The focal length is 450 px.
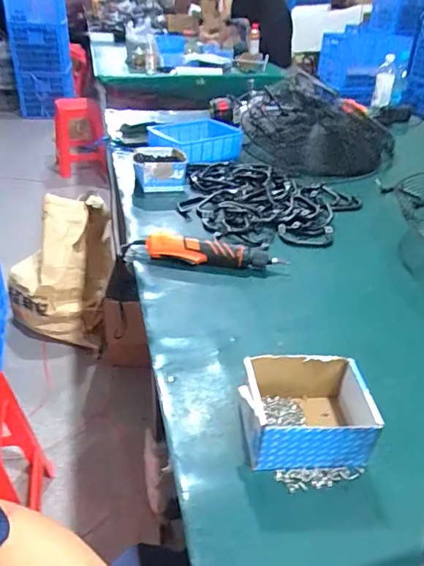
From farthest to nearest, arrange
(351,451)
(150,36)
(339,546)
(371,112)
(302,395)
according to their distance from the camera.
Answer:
1. (150,36)
2. (371,112)
3. (302,395)
4. (351,451)
5. (339,546)

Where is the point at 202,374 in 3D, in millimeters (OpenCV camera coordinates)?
(-13, 123, 613)

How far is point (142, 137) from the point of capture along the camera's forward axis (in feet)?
4.326

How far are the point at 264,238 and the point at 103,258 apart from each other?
930mm

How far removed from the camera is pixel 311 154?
127.0cm

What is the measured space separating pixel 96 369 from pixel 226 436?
1.145 metres

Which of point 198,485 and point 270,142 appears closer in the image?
point 198,485

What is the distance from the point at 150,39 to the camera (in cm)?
212.6

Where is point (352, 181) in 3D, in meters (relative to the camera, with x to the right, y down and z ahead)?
(0.364, -0.262, 1.172)

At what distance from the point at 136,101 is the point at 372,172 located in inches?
75.66

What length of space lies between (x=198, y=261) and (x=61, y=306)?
93.7 centimetres

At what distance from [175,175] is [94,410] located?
2.668 ft

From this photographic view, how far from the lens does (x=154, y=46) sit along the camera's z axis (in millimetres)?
2167

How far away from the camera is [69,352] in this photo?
1.644 metres

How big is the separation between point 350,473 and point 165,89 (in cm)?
241.0

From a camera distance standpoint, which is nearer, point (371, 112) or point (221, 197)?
point (221, 197)

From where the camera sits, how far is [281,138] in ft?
4.128

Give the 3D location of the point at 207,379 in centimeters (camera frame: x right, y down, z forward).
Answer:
(-0.5, 12.9, 60.7)

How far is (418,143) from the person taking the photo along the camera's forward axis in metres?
1.555

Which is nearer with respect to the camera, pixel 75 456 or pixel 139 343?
pixel 75 456

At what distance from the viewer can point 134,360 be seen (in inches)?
61.23

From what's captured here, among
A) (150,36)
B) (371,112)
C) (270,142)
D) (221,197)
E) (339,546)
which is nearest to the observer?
(339,546)

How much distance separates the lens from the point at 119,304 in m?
1.438
